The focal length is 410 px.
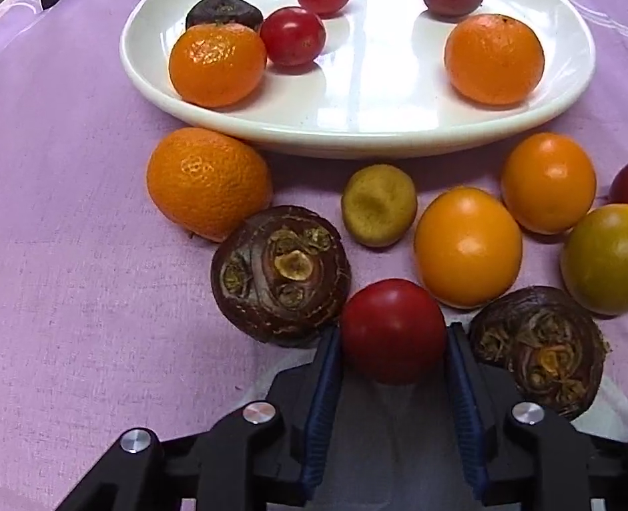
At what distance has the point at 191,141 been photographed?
0.407ft

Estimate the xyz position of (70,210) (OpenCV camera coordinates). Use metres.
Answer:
(-0.112, -0.019, 0.163)

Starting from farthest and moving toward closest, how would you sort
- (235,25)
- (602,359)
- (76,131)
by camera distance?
(76,131) > (235,25) > (602,359)

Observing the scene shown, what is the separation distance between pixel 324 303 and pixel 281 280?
0.014 m

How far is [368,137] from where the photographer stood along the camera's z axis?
120 millimetres

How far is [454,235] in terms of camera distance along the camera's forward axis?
0.365 ft

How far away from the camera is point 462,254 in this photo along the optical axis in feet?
0.362

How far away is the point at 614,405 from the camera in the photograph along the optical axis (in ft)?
0.345

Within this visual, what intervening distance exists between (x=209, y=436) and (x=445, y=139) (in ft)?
0.344

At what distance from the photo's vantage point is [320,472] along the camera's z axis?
80 millimetres

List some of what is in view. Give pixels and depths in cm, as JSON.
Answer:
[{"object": "red tomato", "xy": [394, 330], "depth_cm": 10.2}]

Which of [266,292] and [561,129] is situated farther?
[561,129]

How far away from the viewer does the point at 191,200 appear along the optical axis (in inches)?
4.81

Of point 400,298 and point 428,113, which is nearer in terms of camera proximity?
point 400,298

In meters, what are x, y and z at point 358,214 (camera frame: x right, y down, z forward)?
(0.014, -0.013, 0.129)

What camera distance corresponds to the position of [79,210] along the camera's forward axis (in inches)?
6.39

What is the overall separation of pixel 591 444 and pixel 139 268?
0.151m

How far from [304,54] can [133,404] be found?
0.158 metres
